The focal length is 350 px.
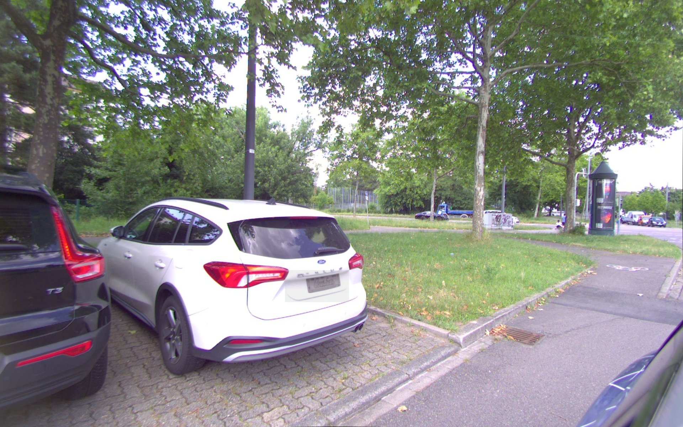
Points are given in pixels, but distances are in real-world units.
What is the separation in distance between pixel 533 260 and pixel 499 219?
2441 centimetres

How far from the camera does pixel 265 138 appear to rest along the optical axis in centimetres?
2742

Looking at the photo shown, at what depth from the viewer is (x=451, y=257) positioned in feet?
29.4

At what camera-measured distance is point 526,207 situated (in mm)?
71566

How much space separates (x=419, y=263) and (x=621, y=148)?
23.0 m

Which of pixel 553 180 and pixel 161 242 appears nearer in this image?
pixel 161 242

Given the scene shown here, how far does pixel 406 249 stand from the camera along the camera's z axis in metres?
9.87

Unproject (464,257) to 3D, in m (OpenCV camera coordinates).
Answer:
(3.26, 1.19, 8.99)

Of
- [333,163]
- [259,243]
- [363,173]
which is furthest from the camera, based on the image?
[333,163]

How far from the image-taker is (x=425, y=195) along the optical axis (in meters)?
63.7

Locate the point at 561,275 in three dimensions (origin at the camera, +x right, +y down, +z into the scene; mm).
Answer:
(4802, 1361, 7537)

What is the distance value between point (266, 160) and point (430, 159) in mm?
12301

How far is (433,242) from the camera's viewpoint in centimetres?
1262

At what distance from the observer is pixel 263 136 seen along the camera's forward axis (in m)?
27.6

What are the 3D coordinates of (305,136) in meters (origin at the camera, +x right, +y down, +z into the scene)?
(-2.47, -5.46, 27.48)

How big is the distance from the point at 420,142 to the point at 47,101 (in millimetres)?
16665

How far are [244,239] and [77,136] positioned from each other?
24495 millimetres

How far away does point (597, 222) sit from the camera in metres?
25.2

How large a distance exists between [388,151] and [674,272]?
96.8 feet

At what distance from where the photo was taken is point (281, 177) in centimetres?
2663

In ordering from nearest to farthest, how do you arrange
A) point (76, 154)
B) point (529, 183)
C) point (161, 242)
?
point (161, 242), point (76, 154), point (529, 183)

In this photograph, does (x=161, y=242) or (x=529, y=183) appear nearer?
(x=161, y=242)

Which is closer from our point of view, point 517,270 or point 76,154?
point 517,270
